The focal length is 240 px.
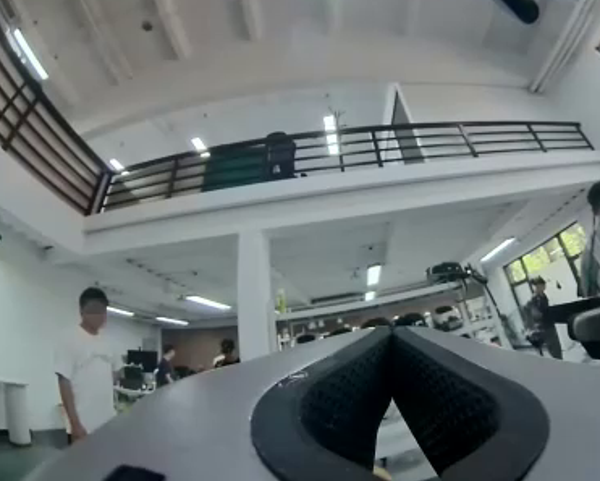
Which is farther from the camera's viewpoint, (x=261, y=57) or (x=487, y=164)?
(x=261, y=57)

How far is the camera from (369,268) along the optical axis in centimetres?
386.8

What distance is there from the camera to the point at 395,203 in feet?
7.399

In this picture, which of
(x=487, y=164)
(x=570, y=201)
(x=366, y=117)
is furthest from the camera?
(x=366, y=117)

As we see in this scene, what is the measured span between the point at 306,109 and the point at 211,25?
2.764 m

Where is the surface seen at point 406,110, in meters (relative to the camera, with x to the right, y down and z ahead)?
(1.522, -1.984, 3.146)

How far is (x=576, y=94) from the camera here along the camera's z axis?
2016 millimetres

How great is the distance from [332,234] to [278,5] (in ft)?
14.154

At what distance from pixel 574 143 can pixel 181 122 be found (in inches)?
336.41

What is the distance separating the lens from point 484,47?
125.01 inches

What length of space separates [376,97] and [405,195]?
3977mm

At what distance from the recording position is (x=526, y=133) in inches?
94.29

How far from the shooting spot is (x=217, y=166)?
3.193 meters

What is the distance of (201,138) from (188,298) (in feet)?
13.802

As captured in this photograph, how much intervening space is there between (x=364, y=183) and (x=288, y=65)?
9.565 feet

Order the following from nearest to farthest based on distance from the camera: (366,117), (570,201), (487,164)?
(487,164), (570,201), (366,117)

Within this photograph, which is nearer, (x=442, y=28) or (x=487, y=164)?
(x=487, y=164)

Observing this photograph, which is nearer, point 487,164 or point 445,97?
point 487,164

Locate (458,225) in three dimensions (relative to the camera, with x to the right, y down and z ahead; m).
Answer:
(2.469, -0.186, 3.318)

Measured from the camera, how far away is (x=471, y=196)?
6.835 ft

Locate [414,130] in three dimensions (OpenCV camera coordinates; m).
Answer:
(1.501, -1.518, 2.872)

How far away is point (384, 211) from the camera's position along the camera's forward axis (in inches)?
88.77

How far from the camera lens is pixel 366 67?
11.170 ft
